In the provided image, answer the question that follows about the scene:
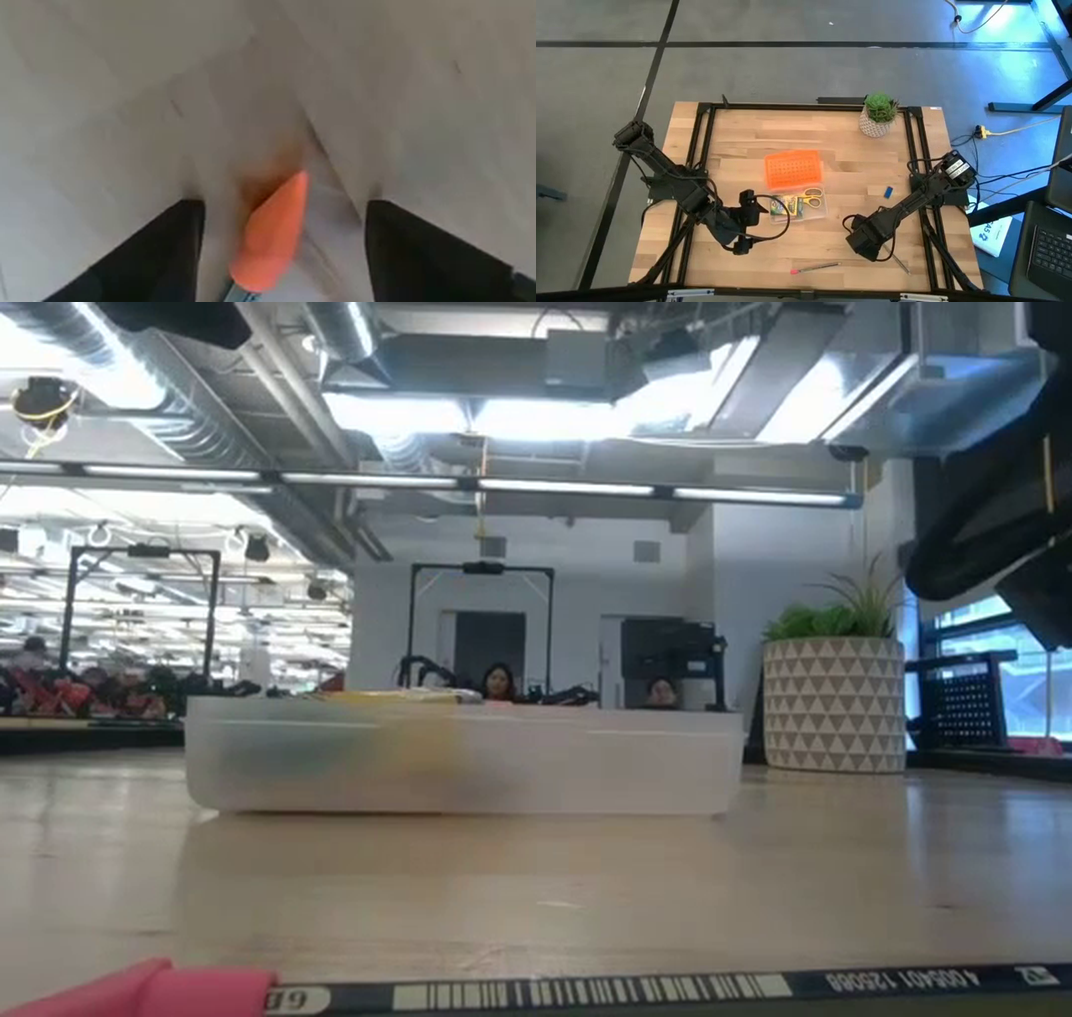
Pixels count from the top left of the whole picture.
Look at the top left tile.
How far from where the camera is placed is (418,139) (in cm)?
10.4

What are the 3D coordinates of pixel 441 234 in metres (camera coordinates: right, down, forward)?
(0.028, 0.014, 0.091)

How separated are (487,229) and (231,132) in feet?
0.200

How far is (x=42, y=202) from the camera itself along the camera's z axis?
0.106m

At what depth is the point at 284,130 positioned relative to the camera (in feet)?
0.329

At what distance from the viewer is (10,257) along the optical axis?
4.49 inches

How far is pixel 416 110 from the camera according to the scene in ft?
0.329

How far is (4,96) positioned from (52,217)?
1.14 inches

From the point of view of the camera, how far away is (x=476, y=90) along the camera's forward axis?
0.099 meters

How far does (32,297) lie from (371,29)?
0.095 m

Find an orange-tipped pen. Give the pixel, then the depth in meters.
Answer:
(269,234), 0.109 meters

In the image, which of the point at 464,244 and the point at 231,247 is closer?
the point at 464,244

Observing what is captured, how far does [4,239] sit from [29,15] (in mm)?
52

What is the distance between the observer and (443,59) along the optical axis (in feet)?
0.310

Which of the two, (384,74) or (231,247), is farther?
(231,247)

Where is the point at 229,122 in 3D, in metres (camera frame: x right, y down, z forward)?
(-0.007, -0.005, 0.098)

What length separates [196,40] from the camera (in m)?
0.088
